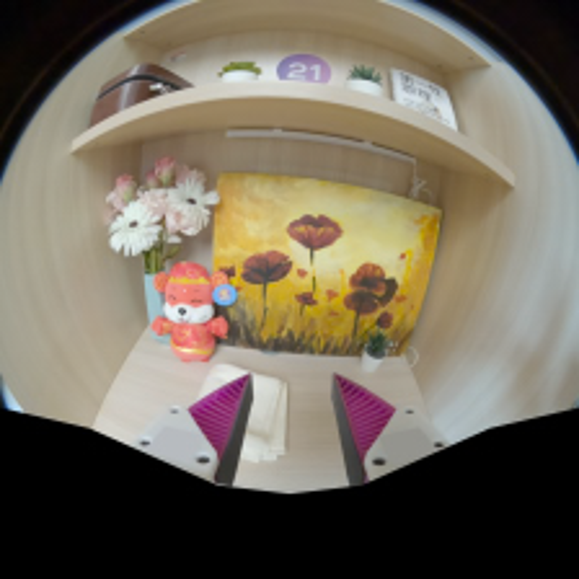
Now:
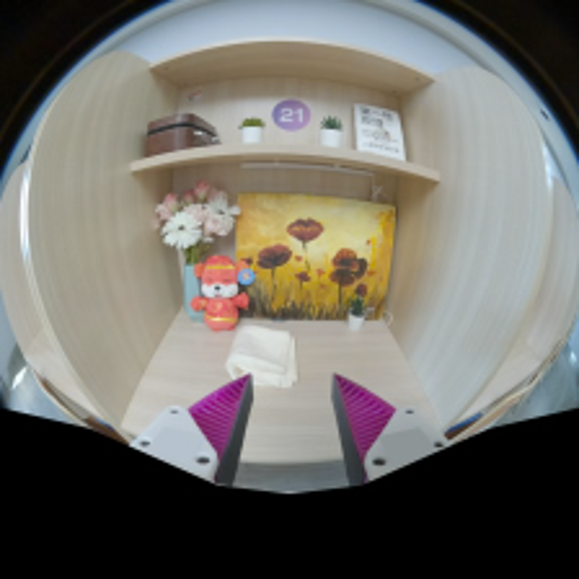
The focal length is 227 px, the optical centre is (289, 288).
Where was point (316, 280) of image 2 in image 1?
[325, 304]
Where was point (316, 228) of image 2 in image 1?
[331, 230]
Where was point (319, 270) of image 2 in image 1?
[329, 291]
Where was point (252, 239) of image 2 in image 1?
[235, 240]
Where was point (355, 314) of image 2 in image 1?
[373, 353]
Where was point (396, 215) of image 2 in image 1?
[441, 223]
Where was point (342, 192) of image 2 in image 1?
[371, 181]
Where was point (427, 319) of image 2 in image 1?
[470, 377]
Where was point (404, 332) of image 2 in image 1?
[433, 381]
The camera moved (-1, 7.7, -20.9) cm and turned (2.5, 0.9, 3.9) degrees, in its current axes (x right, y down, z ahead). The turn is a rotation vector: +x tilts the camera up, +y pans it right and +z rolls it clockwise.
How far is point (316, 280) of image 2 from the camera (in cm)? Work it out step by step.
Match in image 1: (325, 304)
Lens distortion: small
Without the rotation = (325, 304) rotated by (-2.5, -0.9, -3.9) degrees = (323, 312)
Disparity in y = 312 - 280 = 32 px
Pixels from centre = 312 - 288 = 24 px
Depth = (focal length * move down - pixels from centre * move ahead) / disparity = (227 * 7.7 - 24 * (-20.9)) / 32 = (1747.9 - (-501.6)) / 32 = 2249.5 / 32 = 70.3 cm
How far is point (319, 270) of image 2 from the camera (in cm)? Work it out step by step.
Match in image 1: (329, 291)
Lens distortion: small
Without the rotation = (329, 291) rotated by (-2.5, -0.9, -3.9) degrees = (326, 298)
Disparity in y = 298 - 270 = 28 px
Pixels from centre = 298 - 288 = 10 px
Depth = (focal length * move down - pixels from centre * move ahead) / disparity = (227 * 7.7 - 10 * (-20.9)) / 28 = (1747.9 - (-209)) / 28 = 1956.9 / 28 = 69.9 cm
